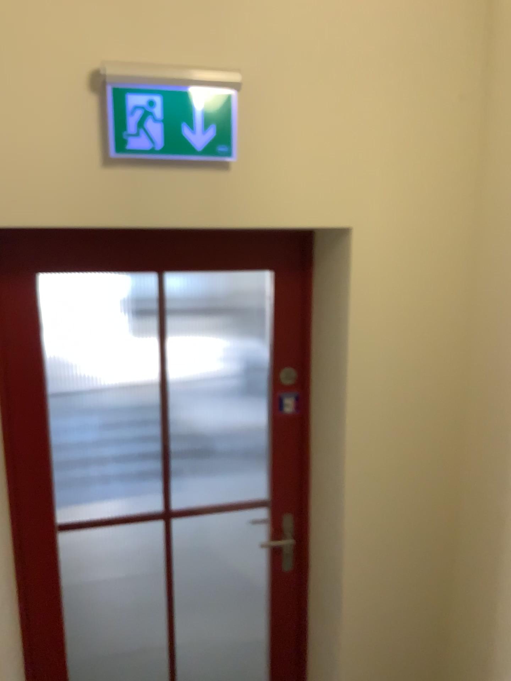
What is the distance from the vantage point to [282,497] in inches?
83.0

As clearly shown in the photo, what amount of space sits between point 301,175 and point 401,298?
18.6 inches

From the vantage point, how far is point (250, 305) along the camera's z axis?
3404 mm

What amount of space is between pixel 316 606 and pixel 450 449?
2.54 feet

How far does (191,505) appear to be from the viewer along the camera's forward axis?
7.17 feet

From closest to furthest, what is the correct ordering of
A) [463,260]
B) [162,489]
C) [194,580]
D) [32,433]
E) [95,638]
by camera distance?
[463,260]
[32,433]
[162,489]
[95,638]
[194,580]

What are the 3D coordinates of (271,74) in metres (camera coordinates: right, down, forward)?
(0.04, -0.69, 1.50)

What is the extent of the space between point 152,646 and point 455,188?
263cm

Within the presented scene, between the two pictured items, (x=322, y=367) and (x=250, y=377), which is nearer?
(x=322, y=367)

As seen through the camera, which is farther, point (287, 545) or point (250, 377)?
point (250, 377)

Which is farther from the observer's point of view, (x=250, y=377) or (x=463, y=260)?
(x=250, y=377)

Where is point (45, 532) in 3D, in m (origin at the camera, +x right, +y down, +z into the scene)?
(-0.71, 0.65, 1.94)

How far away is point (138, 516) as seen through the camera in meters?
2.08

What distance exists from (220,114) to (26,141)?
477mm

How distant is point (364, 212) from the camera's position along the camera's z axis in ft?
5.37

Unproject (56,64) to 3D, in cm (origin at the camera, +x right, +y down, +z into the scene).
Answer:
(-48, -66, 138)

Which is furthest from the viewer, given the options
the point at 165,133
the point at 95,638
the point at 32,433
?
the point at 95,638

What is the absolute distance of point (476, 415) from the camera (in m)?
1.62

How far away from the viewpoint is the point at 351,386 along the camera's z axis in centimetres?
173

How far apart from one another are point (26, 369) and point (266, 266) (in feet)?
2.75

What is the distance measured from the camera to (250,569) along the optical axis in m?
3.59

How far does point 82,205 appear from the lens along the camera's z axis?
1.45 meters

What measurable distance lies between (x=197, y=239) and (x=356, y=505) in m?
0.99
